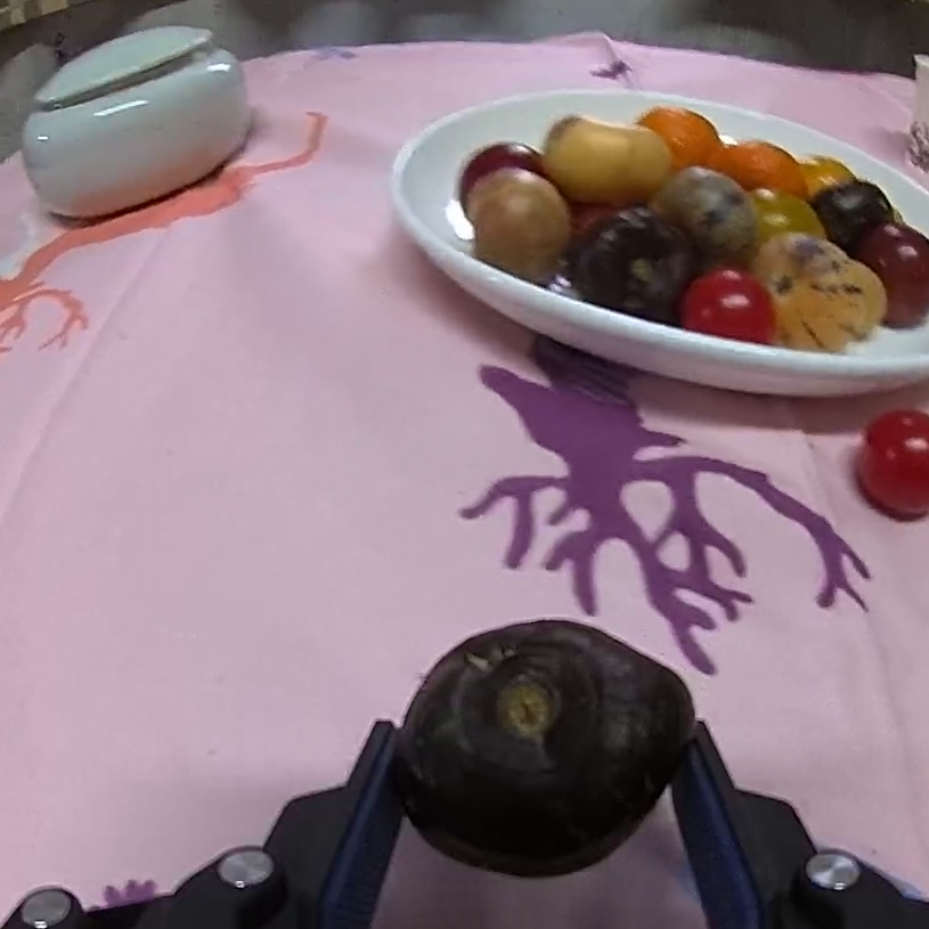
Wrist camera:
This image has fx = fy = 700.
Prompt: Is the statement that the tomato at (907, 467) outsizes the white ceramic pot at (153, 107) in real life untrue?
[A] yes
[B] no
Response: [A] yes

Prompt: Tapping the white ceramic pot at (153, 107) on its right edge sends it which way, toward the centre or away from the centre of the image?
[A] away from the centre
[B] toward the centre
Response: [A] away from the centre

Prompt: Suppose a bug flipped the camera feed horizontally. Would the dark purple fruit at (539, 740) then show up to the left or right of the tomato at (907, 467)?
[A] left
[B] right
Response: [B] right

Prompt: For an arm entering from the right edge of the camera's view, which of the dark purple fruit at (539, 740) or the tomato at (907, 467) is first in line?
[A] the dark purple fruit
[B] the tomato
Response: [B] the tomato

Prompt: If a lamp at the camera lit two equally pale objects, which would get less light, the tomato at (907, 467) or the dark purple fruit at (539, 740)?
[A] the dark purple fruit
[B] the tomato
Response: [B] the tomato

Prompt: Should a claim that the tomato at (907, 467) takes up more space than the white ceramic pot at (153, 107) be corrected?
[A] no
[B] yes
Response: [B] yes

